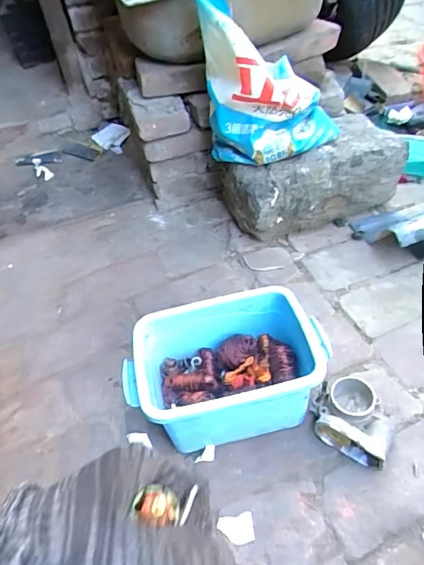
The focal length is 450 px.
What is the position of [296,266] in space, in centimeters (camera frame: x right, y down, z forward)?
(17.8, -3.3, 94.1)

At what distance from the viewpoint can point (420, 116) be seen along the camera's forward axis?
124.9cm

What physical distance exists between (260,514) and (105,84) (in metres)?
1.15

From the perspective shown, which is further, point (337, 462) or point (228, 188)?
point (228, 188)

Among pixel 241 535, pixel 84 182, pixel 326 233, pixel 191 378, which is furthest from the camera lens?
pixel 84 182

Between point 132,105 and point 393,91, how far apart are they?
29.25 inches

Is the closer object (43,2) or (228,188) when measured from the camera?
(228,188)

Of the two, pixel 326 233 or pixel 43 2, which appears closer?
pixel 326 233

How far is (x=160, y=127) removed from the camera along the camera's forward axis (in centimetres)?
96.2

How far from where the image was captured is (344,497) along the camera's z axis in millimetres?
637

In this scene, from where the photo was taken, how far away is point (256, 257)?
0.97 m

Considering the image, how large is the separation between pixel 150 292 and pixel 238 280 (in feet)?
0.62

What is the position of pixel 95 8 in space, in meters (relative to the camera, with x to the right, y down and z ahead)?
(-0.287, -0.674, 1.095)

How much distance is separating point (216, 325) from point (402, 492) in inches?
14.37

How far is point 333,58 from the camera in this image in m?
1.35

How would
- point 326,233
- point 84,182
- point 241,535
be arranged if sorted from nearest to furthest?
point 241,535 → point 326,233 → point 84,182

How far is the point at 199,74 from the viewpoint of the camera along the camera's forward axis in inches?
36.31

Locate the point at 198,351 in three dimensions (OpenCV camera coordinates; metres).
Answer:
(-0.023, 0.119, 0.767)

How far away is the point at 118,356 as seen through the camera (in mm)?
852

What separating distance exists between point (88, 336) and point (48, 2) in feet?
3.16

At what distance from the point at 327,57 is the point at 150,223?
0.76 m

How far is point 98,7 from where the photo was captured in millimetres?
1089

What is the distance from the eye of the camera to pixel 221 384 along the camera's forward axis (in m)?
0.71
